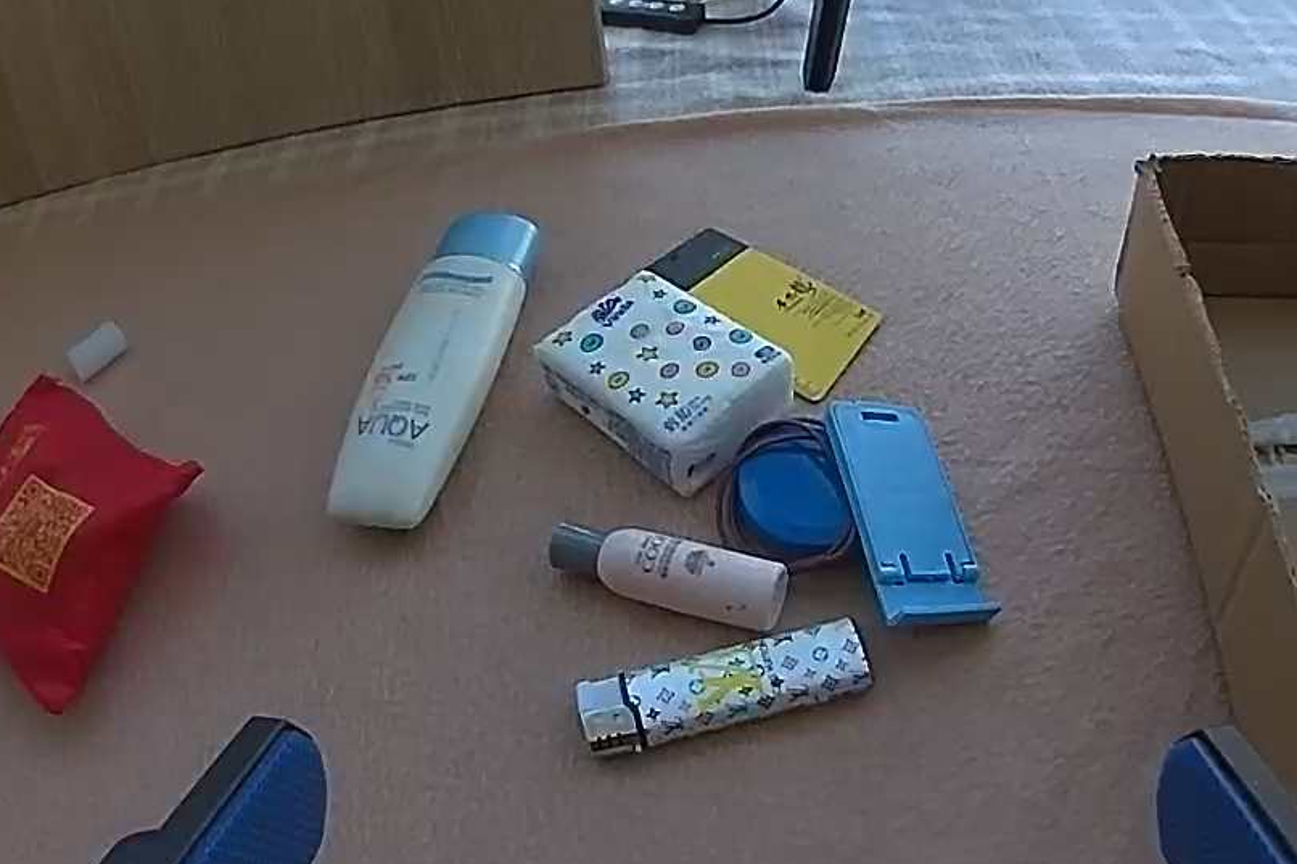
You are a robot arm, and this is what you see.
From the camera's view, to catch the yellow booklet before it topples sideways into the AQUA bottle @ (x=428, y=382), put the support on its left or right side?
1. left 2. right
1
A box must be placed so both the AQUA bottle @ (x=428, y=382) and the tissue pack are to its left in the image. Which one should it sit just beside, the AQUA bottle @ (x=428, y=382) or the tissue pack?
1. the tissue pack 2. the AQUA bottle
1
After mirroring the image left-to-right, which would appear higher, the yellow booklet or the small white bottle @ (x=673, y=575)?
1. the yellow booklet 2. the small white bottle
1
